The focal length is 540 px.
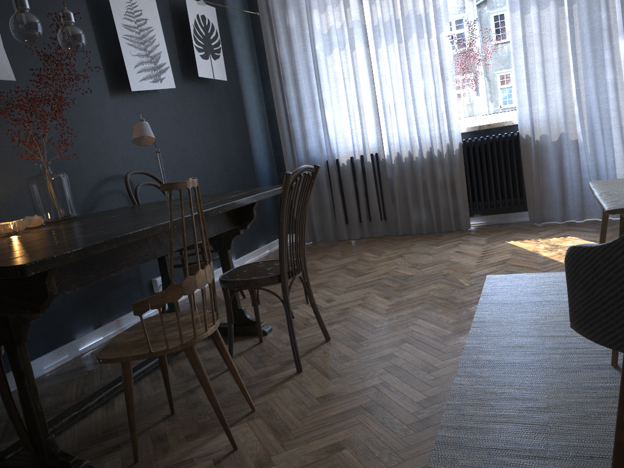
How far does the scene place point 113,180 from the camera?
328 cm

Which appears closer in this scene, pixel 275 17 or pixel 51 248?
pixel 51 248

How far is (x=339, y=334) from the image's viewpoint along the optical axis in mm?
2554

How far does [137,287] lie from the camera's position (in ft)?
11.1

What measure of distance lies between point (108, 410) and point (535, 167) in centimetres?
348

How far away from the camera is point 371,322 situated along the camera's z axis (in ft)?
8.70

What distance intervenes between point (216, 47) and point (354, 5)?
121cm

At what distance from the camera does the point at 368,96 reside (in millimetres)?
4615

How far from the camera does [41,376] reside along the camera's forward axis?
2.66 m

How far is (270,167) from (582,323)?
4.17m

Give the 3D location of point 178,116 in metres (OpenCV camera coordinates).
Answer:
(-0.97, -0.92, 3.92)

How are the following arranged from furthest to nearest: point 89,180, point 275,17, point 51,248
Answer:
point 275,17 > point 89,180 > point 51,248

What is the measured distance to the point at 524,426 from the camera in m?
1.55

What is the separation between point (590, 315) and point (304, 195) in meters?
1.30

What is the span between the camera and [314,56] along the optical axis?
4679 millimetres

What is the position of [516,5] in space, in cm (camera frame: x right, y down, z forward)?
(152, -176, 402)

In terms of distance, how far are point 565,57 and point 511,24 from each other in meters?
0.47

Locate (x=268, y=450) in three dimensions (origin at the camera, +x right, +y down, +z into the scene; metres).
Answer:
(-0.13, 0.64, 1.66)

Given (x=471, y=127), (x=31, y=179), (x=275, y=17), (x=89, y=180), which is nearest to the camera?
(x=31, y=179)

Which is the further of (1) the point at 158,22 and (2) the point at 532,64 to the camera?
(2) the point at 532,64

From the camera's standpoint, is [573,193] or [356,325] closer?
[356,325]

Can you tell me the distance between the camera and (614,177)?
397 centimetres

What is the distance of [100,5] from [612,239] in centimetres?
352
